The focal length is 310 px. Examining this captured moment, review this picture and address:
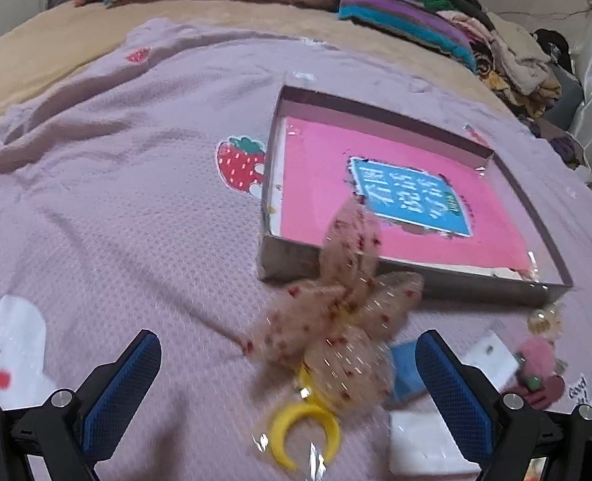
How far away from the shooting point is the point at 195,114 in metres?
0.285

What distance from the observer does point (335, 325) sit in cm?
14.8

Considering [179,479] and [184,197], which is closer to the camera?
[179,479]

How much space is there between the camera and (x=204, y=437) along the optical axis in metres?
0.128

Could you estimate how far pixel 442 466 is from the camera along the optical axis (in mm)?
125

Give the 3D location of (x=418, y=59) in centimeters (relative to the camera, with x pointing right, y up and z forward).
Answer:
(38.2, 56.1, 78.8)

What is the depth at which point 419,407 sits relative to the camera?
161 millimetres

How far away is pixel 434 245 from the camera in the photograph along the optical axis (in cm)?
25.1

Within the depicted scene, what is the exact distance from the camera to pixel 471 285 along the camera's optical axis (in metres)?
0.195

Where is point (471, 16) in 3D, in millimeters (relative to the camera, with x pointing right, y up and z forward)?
(1019, 1292, 1217)

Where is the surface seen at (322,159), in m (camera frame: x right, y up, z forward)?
(0.026, 0.078, 0.294)

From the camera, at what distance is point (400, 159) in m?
0.334

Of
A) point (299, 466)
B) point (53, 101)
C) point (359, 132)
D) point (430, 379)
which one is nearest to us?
point (430, 379)

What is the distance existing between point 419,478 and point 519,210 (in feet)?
1.055

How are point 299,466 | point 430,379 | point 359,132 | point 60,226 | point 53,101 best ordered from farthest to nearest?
point 359,132 → point 53,101 → point 60,226 → point 299,466 → point 430,379

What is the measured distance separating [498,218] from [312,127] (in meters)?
0.243

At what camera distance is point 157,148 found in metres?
0.251

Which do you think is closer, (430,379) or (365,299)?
(430,379)

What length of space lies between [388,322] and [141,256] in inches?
6.03

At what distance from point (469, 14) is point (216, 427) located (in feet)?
6.730

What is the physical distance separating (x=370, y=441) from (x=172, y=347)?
122 millimetres

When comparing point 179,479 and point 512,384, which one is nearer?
point 179,479

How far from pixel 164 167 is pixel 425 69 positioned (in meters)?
0.778
